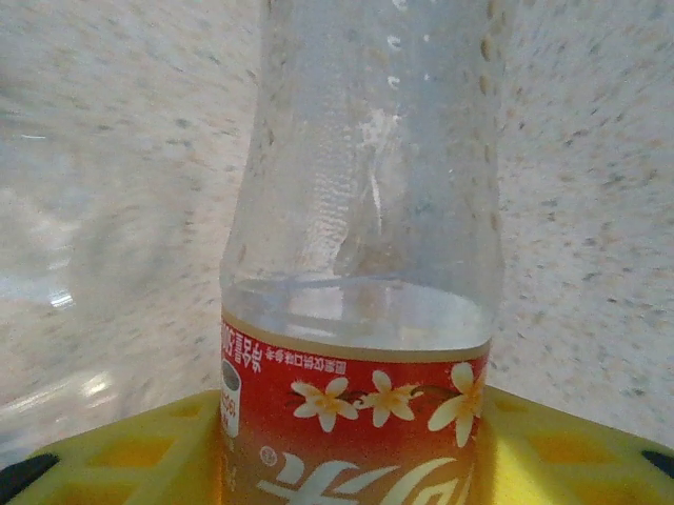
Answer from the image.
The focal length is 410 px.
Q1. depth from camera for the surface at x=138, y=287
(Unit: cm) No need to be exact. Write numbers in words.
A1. Eighteen centimetres

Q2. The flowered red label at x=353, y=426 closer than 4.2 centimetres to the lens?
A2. Nope

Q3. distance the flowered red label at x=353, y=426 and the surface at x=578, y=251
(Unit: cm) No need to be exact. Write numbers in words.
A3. Thirteen centimetres

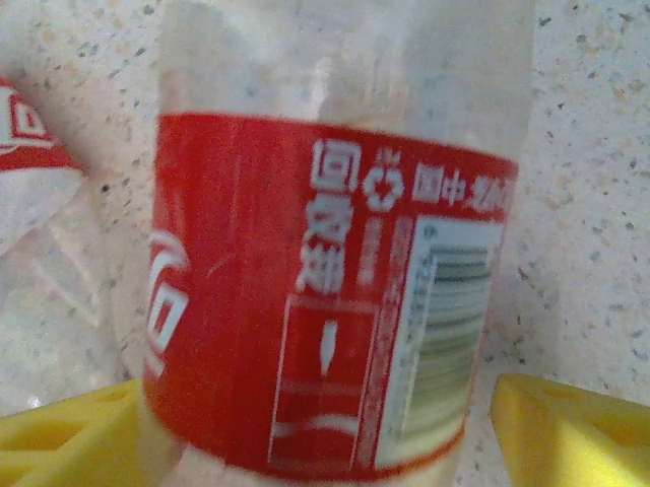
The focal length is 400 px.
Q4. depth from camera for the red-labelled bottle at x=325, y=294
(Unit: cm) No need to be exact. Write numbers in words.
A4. Five centimetres

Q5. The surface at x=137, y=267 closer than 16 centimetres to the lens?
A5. Yep

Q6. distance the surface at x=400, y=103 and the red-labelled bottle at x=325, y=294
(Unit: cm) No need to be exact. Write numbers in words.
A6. Seven centimetres

